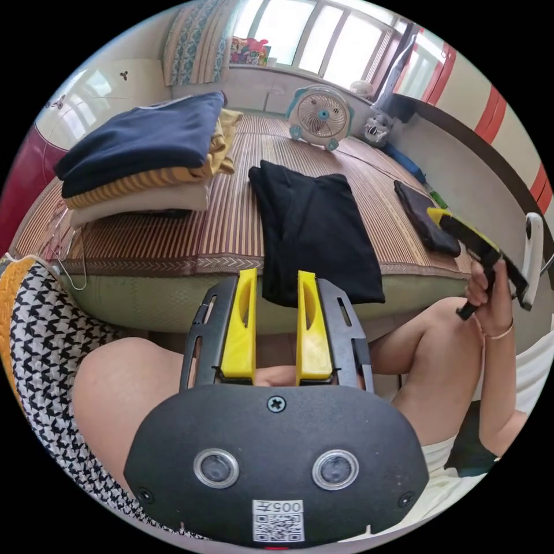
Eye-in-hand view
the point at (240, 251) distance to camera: 0.297 metres
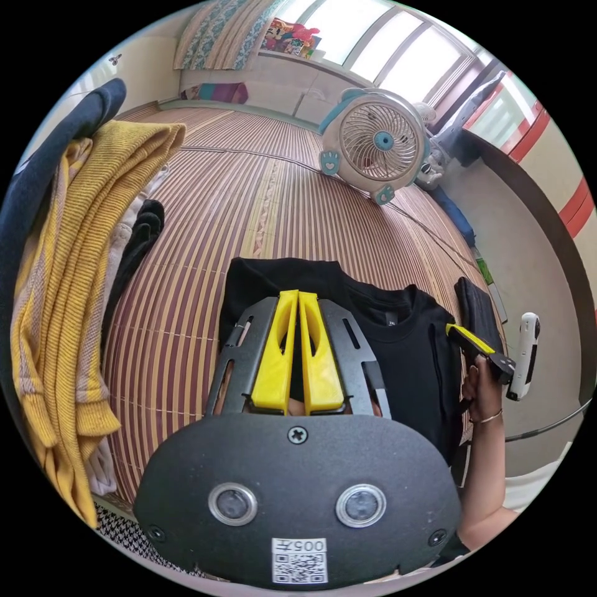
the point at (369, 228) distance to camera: 0.408 metres
